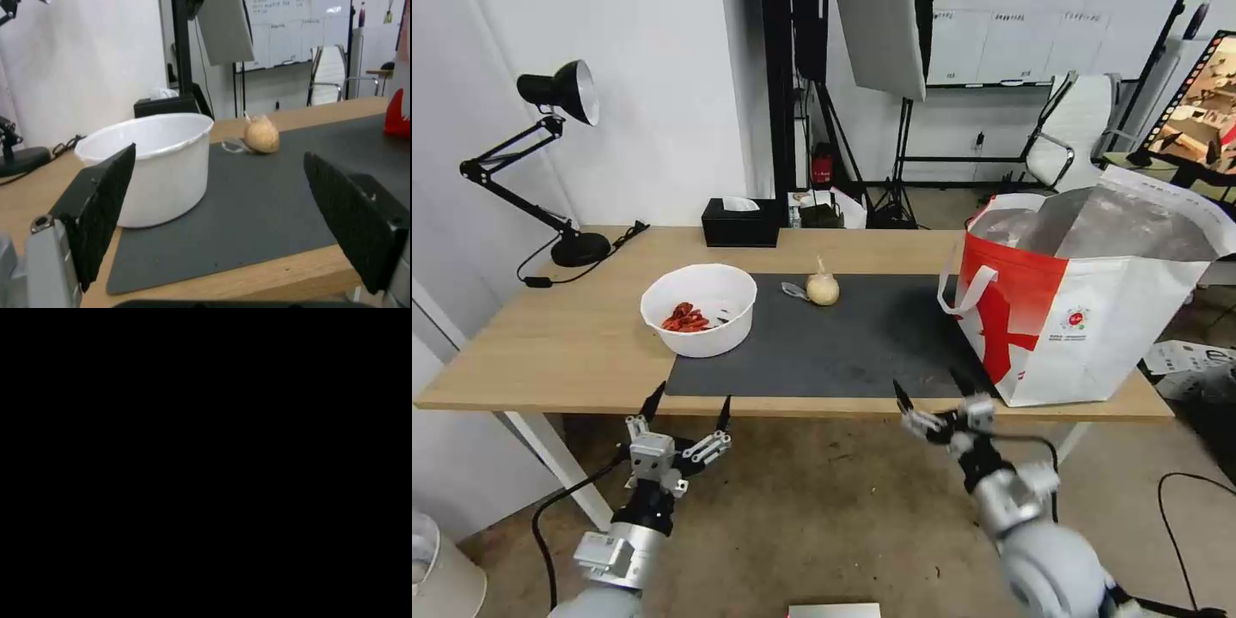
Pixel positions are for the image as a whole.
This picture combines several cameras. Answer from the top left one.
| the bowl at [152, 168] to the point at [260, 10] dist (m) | 2.96 |
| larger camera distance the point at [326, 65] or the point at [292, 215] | point at [326, 65] |
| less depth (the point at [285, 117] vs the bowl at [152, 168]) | bowl at [152, 168] |
